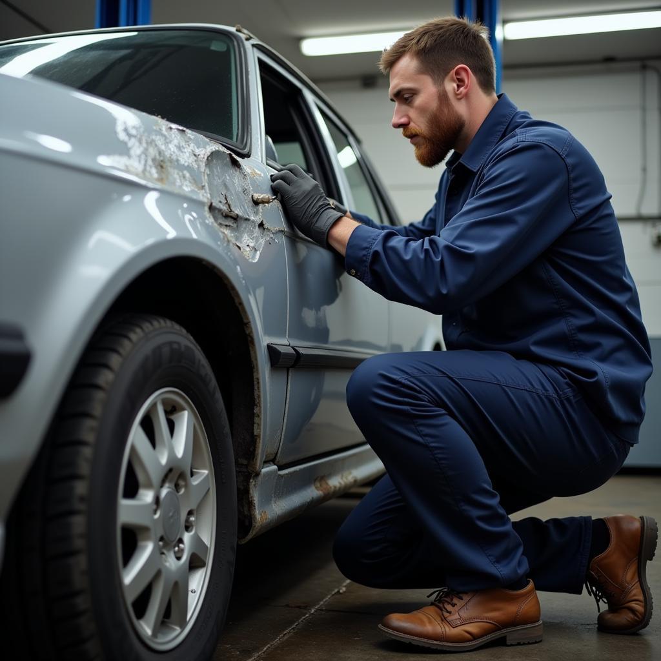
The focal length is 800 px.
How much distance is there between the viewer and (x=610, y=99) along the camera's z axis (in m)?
8.05

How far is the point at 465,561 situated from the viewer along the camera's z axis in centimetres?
170

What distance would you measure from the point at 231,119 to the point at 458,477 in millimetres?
985

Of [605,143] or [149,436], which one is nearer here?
[149,436]

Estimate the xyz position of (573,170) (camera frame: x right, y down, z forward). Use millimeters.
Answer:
(566, -374, 1869)

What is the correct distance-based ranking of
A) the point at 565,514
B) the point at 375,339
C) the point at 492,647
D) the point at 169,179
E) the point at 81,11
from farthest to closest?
the point at 81,11 → the point at 565,514 → the point at 375,339 → the point at 492,647 → the point at 169,179

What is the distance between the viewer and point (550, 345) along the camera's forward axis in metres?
1.88

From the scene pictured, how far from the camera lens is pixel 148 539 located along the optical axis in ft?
4.13

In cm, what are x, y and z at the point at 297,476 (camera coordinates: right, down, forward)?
(-8, 36, 197)

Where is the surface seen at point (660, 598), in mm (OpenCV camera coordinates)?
(899, 730, 2189)

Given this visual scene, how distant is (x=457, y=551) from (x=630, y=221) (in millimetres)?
6950

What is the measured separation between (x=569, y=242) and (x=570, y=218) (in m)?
0.06

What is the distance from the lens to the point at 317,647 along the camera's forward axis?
67.6 inches

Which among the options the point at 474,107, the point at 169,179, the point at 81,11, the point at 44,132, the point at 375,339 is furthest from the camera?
the point at 81,11

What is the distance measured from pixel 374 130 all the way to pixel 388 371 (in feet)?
23.7

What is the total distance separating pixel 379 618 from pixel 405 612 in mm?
107

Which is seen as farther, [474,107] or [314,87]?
[314,87]

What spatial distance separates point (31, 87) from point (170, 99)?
0.84 metres

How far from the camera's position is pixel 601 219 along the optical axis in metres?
1.92

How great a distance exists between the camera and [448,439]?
1.72m

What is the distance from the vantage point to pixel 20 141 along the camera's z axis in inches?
40.9

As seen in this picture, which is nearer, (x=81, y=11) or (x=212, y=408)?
(x=212, y=408)

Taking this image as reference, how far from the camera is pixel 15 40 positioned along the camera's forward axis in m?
2.39
